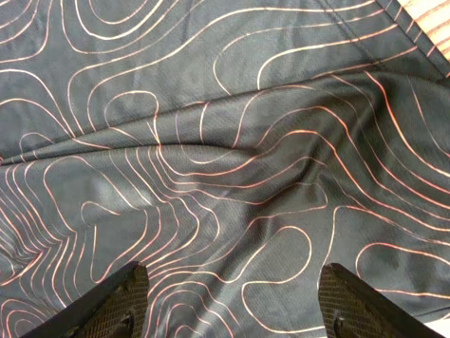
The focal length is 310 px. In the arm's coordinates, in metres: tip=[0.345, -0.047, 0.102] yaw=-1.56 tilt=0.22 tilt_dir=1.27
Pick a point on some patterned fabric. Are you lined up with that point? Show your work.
Patterned fabric: pixel (236, 141)
Where the gripper would land: (270, 160)
Gap right in the picture ≈ -0.022 m
Gap up in the picture ≈ 0.011 m
Picture right, in the arm's axes = (cos(yaw), sin(yaw)) = (cos(-1.56), sin(-1.56)) = (0.011, -1.000)
Picture up, in the arm's axes = (-sin(yaw), cos(yaw)) = (1.000, 0.011)
Move = gap right × picture right + gap up × picture up = -0.022 × (0.011, -1.000) + 0.011 × (1.000, 0.011) = (0.011, 0.022) m
New position = tip + move = (0.345, -0.047) + (0.011, 0.022) = (0.356, -0.025) m
Length of the move = √(0.011² + 0.022²) = 0.025 m
Lined up (within 0.02 m)? 0.025 ≥ 0.02, so no
